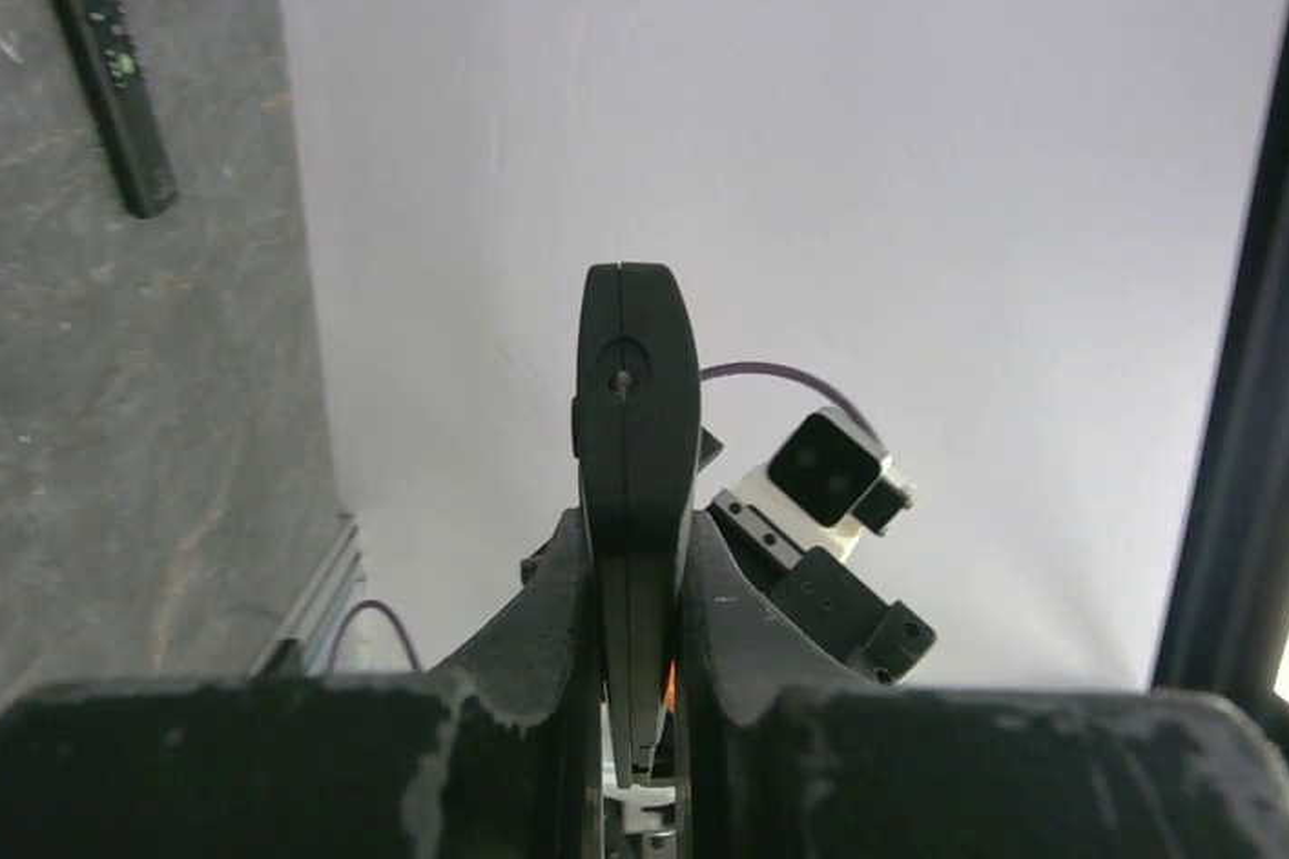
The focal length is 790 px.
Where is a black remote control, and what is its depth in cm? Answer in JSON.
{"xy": [101, 57], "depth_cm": 36.2}
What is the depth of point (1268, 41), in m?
0.742
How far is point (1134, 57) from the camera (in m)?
0.737
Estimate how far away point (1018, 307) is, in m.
0.805
